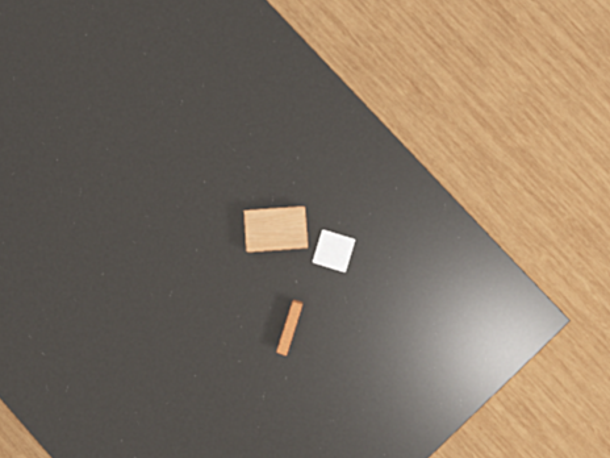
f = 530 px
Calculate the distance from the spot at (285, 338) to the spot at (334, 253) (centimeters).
13
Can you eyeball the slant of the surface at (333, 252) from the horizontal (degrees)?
0
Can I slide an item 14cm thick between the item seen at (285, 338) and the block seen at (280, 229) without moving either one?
no
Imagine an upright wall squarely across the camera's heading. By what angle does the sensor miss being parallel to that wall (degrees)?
87
